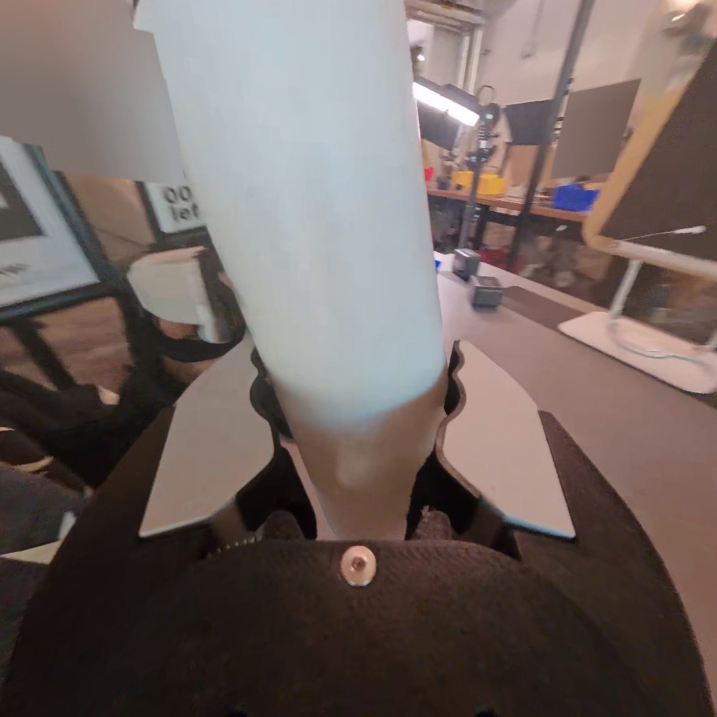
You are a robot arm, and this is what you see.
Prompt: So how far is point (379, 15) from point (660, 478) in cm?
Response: 47.0 centimeters

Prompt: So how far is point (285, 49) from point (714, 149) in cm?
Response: 65.9 centimeters

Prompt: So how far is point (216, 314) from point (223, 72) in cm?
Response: 5.6 centimeters

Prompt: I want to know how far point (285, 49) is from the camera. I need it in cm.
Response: 6.0 centimeters

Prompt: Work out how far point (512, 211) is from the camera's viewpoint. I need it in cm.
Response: 211.3 centimeters

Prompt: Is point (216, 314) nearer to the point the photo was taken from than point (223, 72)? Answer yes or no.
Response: no

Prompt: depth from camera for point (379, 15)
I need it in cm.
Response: 6.4 centimeters

